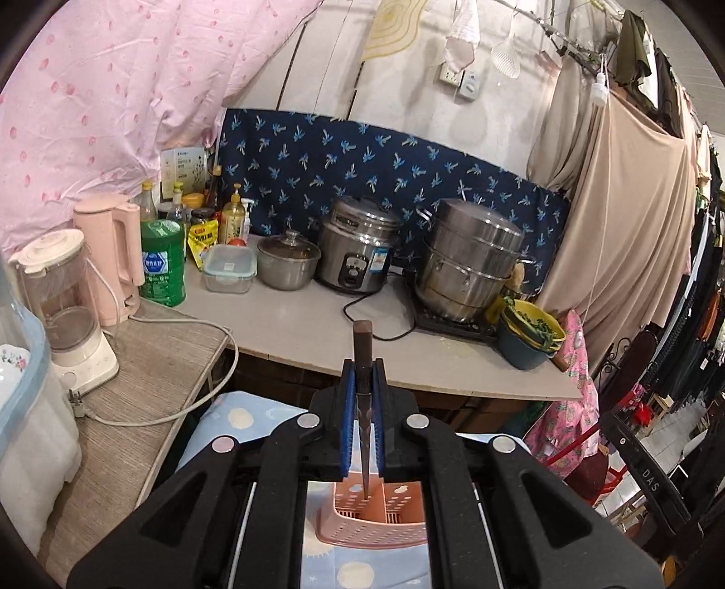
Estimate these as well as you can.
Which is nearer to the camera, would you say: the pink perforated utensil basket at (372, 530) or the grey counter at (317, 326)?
The pink perforated utensil basket.
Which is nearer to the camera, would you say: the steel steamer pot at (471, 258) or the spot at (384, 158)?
The steel steamer pot at (471, 258).
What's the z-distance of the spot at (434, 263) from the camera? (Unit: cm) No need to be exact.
76 centimeters.
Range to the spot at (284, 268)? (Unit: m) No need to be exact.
0.74 meters.
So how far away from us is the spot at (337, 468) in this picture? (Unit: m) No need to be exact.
0.06 meters.
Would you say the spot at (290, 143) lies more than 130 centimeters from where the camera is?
Nope.
